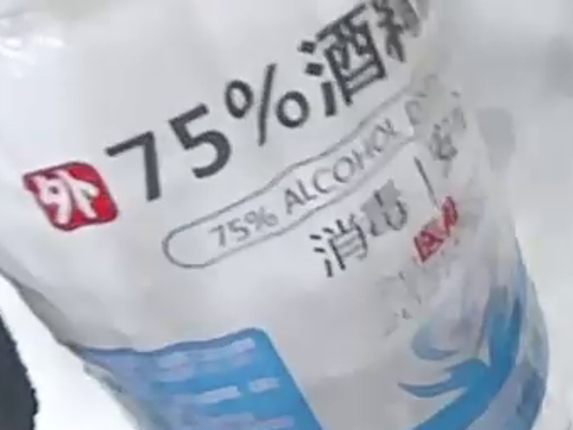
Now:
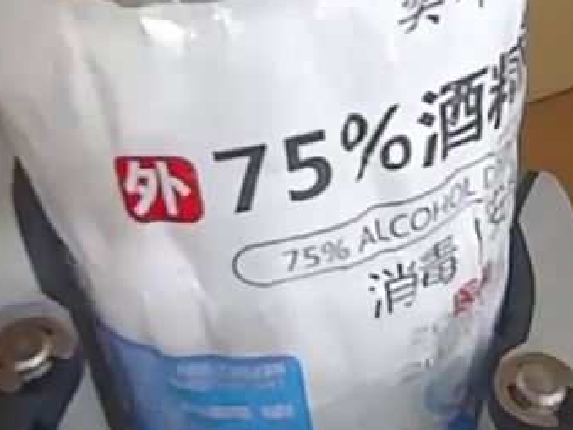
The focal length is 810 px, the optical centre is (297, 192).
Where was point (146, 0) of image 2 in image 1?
moved
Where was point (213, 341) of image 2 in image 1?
moved
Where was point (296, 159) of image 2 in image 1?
moved
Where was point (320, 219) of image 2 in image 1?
moved
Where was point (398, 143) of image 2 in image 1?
moved
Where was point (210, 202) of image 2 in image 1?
moved
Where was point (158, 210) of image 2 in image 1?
moved
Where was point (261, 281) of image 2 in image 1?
moved
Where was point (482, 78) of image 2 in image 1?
moved
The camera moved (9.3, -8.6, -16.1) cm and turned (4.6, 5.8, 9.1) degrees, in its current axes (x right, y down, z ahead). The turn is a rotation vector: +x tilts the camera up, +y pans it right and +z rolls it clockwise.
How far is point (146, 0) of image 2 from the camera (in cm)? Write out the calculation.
Match in image 1: it moved, so can't triangulate
Estimated depth ~ 6.7 cm
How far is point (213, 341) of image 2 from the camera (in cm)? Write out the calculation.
Match in image 1: it moved, so can't triangulate
Estimated depth ~ 8.8 cm
